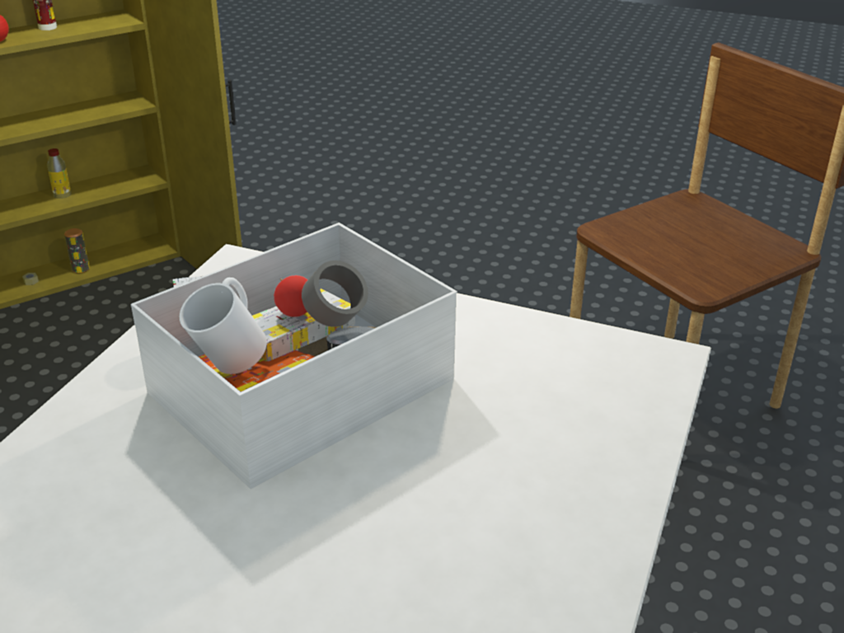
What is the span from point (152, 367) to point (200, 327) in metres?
0.120

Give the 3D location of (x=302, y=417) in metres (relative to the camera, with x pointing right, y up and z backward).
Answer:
(-0.173, -0.146, -1.464)

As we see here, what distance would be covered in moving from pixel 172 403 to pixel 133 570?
12.37 inches

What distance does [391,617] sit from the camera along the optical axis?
49.74 inches

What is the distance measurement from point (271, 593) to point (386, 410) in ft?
1.265

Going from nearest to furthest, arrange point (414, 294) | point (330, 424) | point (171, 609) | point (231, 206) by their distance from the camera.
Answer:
point (171, 609)
point (330, 424)
point (414, 294)
point (231, 206)

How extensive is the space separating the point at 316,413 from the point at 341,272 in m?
0.245

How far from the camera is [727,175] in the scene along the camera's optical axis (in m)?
3.803

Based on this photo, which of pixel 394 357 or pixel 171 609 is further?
pixel 394 357

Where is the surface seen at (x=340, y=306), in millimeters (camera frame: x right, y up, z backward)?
(-133, 17, -1661)

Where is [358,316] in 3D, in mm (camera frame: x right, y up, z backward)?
(-114, 1, -1827)

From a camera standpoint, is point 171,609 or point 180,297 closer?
point 171,609

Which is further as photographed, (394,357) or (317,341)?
(317,341)

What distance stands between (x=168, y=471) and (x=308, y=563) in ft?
0.933

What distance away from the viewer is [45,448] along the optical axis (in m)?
1.525

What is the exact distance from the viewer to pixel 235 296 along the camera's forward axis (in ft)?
4.797

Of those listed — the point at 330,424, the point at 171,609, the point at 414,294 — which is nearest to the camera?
the point at 171,609

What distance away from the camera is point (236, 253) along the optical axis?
202.0 centimetres

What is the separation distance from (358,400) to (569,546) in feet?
1.264

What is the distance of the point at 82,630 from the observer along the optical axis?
49.01 inches

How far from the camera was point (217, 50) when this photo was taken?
8.483 ft

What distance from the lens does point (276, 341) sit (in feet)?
5.145

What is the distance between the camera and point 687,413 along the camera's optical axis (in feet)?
5.267
